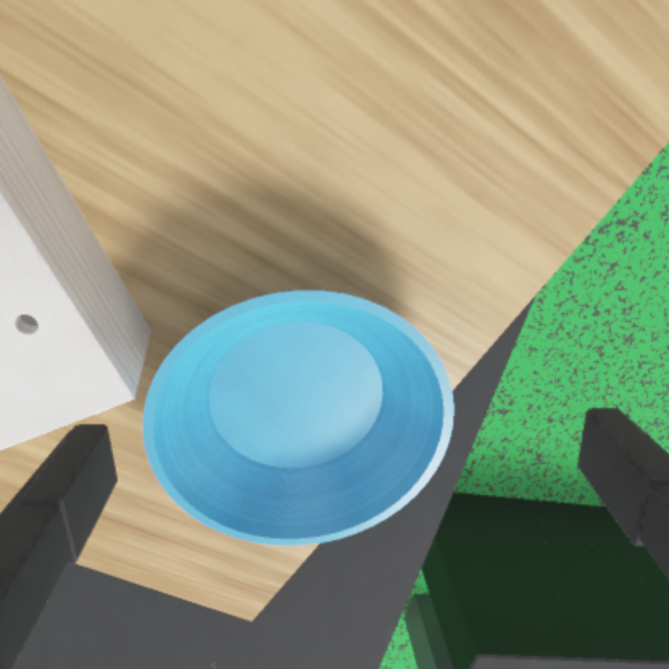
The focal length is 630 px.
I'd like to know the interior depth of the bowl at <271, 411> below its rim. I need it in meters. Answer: 0.021 metres
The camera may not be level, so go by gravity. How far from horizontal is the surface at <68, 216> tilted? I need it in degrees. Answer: 90 degrees
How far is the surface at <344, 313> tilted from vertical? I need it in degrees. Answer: 38 degrees
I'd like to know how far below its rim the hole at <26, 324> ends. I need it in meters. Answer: 0.005 metres
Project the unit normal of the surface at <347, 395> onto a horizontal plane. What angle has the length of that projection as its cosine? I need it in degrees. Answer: 90 degrees
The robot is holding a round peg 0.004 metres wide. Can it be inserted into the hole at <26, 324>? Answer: yes
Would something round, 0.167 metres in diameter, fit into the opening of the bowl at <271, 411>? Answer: no
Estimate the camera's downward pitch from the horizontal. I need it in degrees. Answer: 62 degrees
